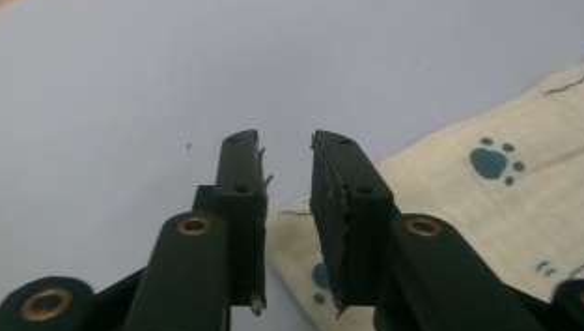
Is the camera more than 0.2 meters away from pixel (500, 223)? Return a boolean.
False
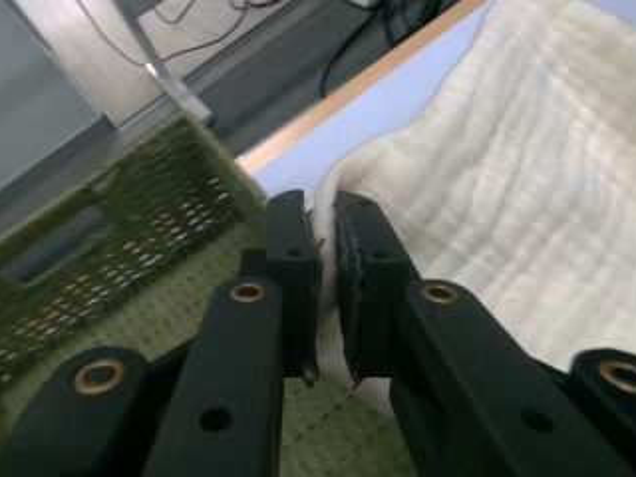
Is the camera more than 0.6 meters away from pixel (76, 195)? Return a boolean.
False
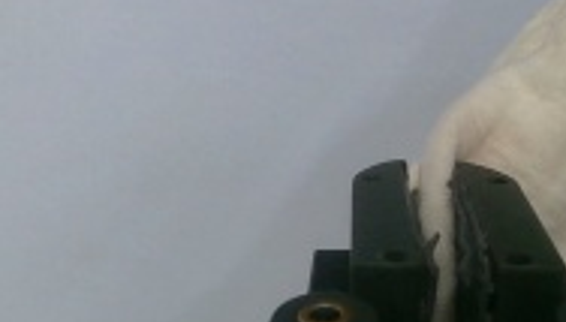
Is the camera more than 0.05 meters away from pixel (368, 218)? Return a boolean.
True
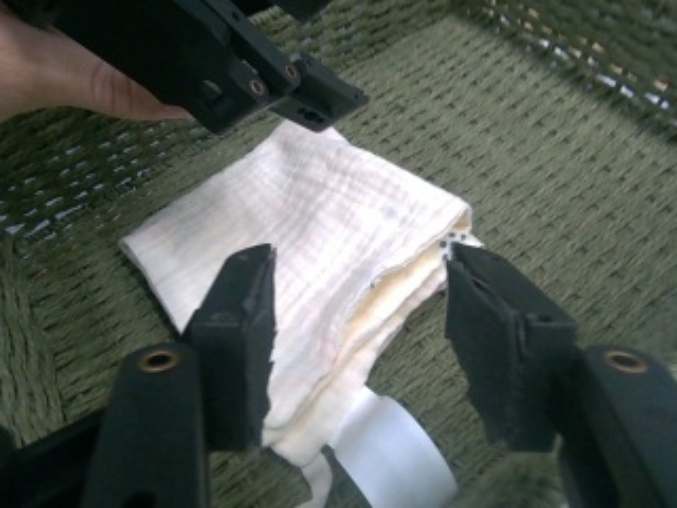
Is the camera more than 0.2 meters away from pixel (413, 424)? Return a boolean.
False
